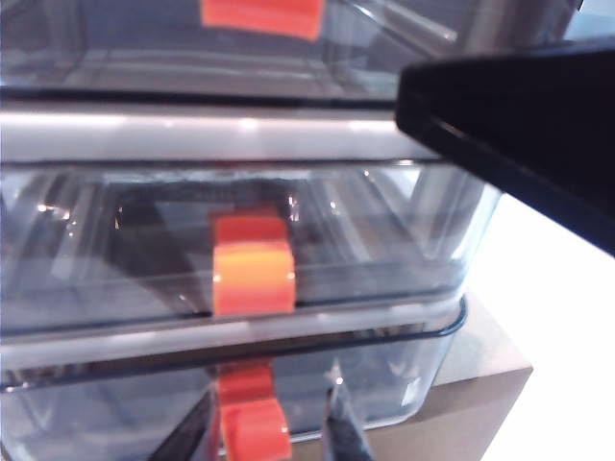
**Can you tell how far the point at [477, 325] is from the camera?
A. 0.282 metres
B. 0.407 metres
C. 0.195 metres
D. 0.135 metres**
C.

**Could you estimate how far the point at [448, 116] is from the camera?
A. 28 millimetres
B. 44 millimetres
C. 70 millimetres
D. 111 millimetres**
C.

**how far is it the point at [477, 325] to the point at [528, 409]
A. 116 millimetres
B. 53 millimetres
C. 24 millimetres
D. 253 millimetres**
A.

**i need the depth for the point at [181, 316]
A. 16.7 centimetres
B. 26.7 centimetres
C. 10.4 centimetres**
C.

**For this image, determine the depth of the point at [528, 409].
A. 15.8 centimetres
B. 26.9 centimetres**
B.

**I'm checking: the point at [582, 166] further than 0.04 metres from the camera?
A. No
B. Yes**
B.

